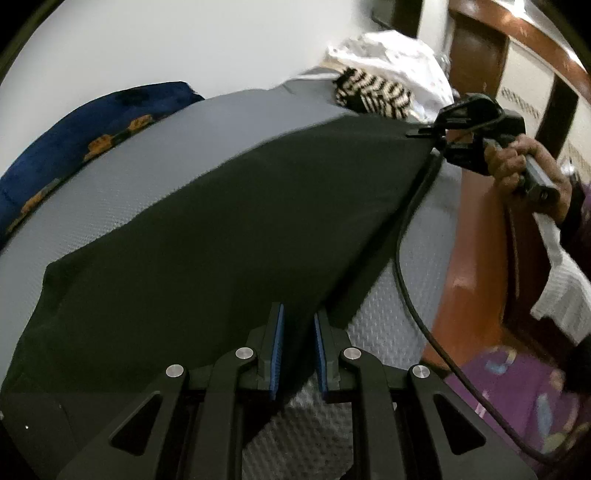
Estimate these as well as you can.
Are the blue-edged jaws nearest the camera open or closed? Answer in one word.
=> Open
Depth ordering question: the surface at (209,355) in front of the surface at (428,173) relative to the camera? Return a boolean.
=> True
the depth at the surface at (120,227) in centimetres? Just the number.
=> 17.3
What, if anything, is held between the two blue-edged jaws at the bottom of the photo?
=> Nothing
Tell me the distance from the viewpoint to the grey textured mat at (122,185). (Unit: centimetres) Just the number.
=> 23.3
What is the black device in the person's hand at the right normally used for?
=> Gripping or picking up things
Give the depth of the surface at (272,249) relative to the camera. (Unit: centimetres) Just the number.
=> 16.4
